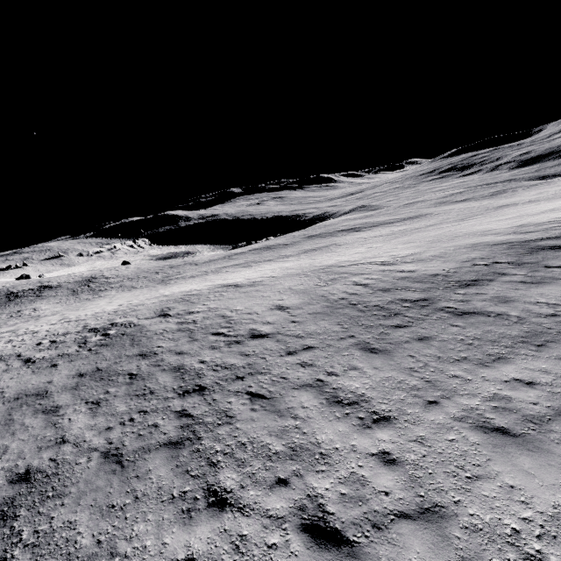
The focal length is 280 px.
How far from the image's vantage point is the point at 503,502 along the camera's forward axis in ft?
15.3

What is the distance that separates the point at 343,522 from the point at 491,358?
628 cm

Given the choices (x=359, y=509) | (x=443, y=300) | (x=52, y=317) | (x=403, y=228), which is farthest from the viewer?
(x=403, y=228)

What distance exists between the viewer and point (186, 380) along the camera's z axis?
33.2 ft

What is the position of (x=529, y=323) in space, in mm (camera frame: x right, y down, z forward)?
(8257, 1413, 9320)

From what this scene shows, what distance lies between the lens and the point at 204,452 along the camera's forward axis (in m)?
6.98

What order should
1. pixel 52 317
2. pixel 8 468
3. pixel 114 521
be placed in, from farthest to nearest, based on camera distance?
pixel 52 317, pixel 8 468, pixel 114 521

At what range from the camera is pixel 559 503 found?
4.50m

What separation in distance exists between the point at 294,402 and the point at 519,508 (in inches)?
193

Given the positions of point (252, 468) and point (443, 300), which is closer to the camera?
point (252, 468)

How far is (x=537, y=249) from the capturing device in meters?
15.4

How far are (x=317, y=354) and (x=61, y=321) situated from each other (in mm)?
24091

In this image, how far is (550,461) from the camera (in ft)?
16.8

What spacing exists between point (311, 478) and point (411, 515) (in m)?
1.90

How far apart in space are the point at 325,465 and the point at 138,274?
5991 centimetres

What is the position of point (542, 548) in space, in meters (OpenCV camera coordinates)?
(3.77, 3.86, 4.04)

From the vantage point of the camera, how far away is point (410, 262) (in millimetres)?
18406

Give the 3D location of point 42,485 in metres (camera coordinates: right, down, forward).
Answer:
(-5.93, 5.10, 6.99)

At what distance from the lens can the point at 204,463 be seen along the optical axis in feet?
21.9

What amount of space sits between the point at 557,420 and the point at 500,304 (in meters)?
5.94

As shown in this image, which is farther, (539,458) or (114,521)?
(114,521)

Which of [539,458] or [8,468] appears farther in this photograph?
[8,468]

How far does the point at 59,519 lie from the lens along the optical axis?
6055mm
